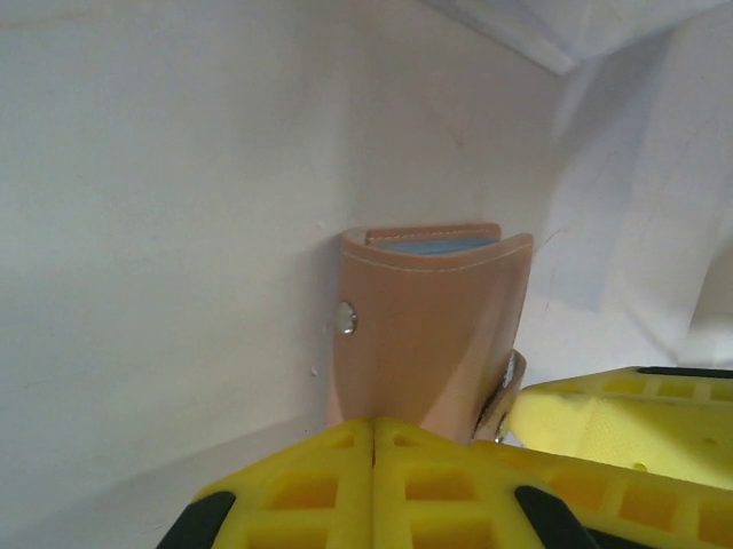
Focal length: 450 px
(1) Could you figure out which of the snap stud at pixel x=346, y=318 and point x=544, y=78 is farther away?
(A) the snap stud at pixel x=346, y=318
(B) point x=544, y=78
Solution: B
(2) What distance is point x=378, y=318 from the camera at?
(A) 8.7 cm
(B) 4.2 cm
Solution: A
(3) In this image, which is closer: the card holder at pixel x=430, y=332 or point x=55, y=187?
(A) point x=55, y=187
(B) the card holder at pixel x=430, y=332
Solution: A
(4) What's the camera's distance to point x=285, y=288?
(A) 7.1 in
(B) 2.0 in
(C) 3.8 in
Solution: C
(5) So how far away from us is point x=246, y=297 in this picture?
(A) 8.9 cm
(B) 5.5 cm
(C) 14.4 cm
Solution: A
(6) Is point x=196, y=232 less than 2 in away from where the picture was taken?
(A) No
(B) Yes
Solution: A
